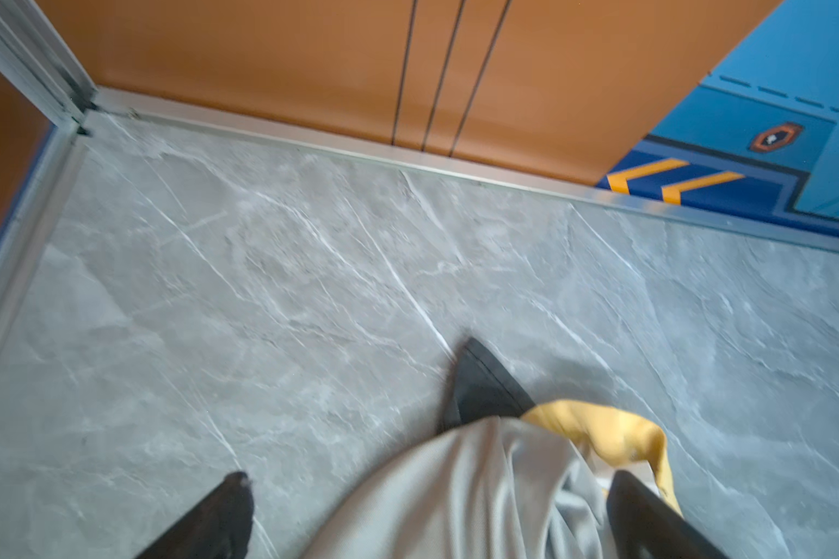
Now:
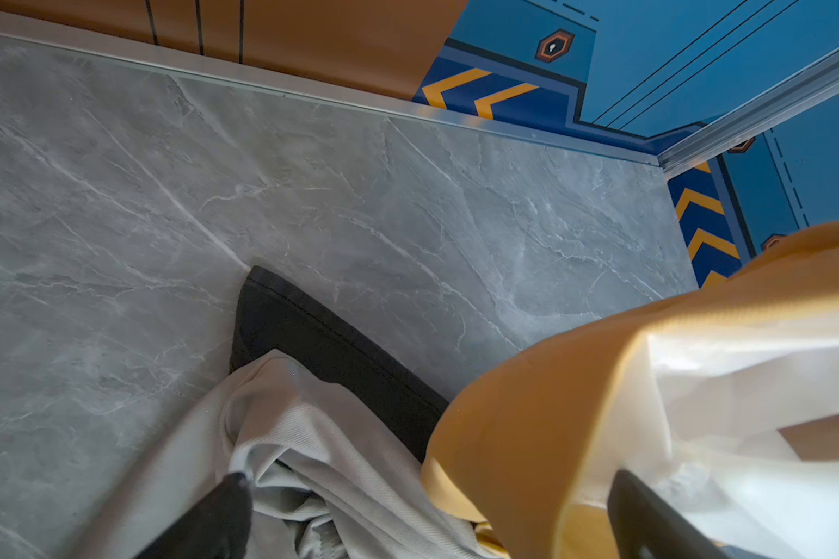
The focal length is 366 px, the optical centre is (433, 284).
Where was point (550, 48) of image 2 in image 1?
[769, 139]
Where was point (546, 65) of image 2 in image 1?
[760, 156]
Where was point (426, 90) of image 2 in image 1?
[611, 177]
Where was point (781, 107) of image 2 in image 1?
out of view
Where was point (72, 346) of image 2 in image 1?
[314, 382]
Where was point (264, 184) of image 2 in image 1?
[460, 262]
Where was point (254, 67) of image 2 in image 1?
[461, 160]
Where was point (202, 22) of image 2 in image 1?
[431, 126]
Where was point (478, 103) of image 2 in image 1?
[666, 189]
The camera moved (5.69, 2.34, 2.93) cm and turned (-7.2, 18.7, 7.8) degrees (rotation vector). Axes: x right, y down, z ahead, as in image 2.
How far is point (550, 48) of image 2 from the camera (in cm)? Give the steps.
Same point in image 1: (769, 139)
Lens distortion: small, but non-square pixels can throw off triangulation
Depth ~ 44.6 cm
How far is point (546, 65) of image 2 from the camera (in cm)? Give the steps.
Same point in image 1: (760, 156)
Lens distortion: small, but non-square pixels can throw off triangulation
Depth ~ 47.4 cm
